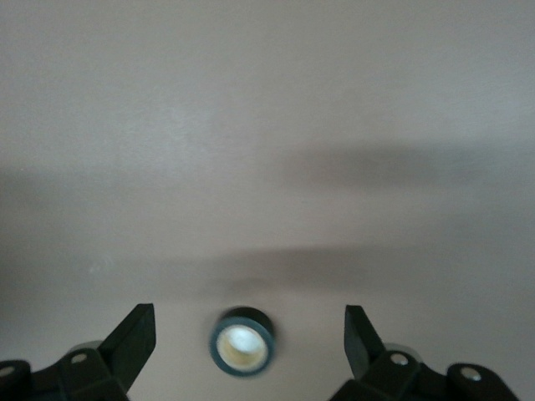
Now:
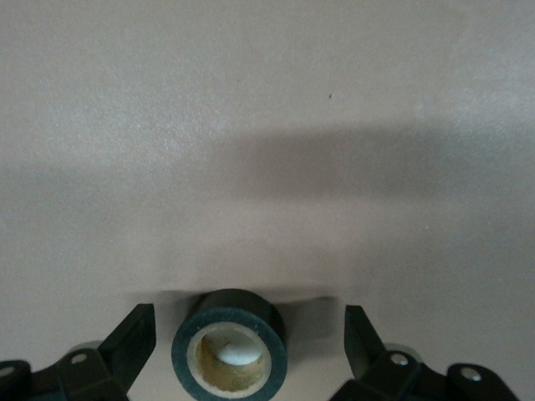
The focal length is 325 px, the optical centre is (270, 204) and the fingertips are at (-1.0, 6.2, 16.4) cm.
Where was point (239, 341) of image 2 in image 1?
[246, 336]
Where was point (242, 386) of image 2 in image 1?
[246, 362]
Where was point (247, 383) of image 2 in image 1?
[250, 360]
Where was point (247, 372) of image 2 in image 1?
[250, 354]
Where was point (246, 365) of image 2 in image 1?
[249, 350]
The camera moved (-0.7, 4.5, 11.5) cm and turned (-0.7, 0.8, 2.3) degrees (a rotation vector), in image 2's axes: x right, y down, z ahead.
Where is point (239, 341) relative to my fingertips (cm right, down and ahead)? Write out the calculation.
In image 1: (246, 336)
Lens distortion: small
Without the rotation = (246, 336) rotated by (0.7, -0.8, -2.3) degrees = (247, 332)
Disparity in y = 332 - 341 = -9 px, too small to triangulate
Depth: about 15.5 cm
Right of the camera = (x - centre x) * depth / focal length = (239 - 270) * 15.5 / 325 = -1.5 cm
Down from the camera = (y - centre y) * depth / focal length = (341 - 204) * 15.5 / 325 = 6.5 cm
Offset = (right, down, depth) - fingertips = (-1.5, 6.5, 15.5) - (-1.0, 6.2, 16.4) = (-0.5, 0.3, -0.9) cm
Would the fingertips close on that exact spot? yes
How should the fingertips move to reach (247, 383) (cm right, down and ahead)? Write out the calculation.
In image 1: (250, 360)
Lens distortion: small, but there's too little parallax to triangulate reliably
Depth: about 14.6 cm
Right of the camera = (x - centre x) * depth / focal length = (247 - 270) * 14.6 / 325 = -1.0 cm
Down from the camera = (y - centre y) * depth / focal length = (383 - 204) * 14.6 / 325 = 8.0 cm
Offset = (right, down, depth) - fingertips = (-1.0, 8.0, 14.6) - (-1.0, 6.2, 16.4) = (0.0, 1.8, -1.8) cm
Would the fingertips close on that exact spot? maybe
